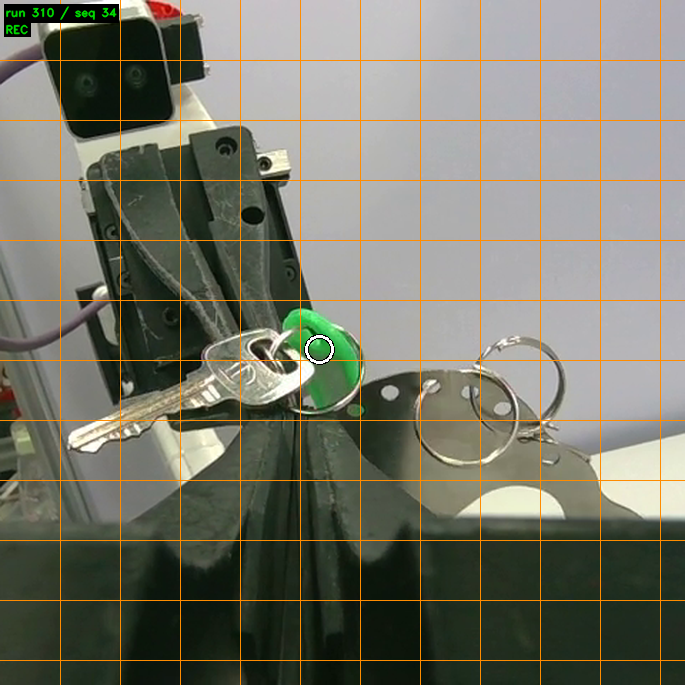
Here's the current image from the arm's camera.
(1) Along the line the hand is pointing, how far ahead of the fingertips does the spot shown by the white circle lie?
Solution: Around 0.7 inches to go.
